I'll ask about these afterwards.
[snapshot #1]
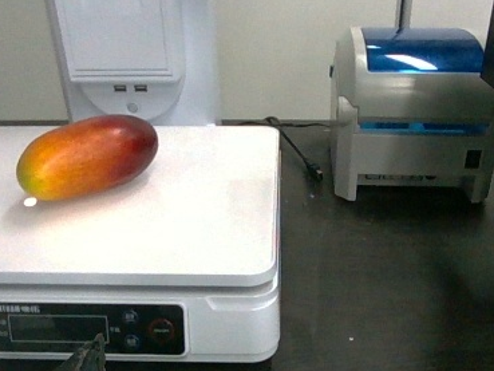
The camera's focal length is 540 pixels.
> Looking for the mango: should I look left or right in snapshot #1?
left
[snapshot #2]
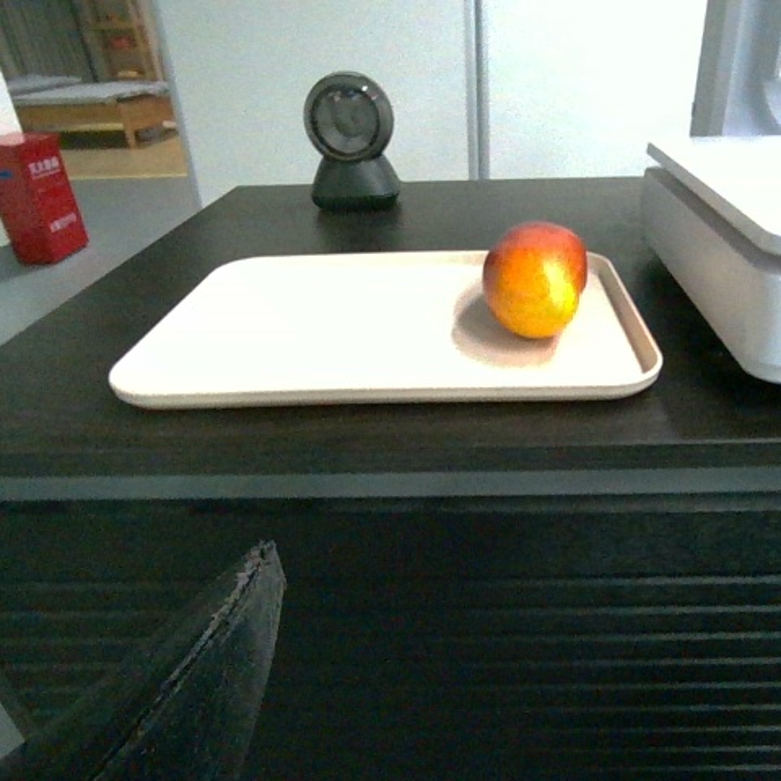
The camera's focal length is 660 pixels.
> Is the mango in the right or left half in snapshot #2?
right
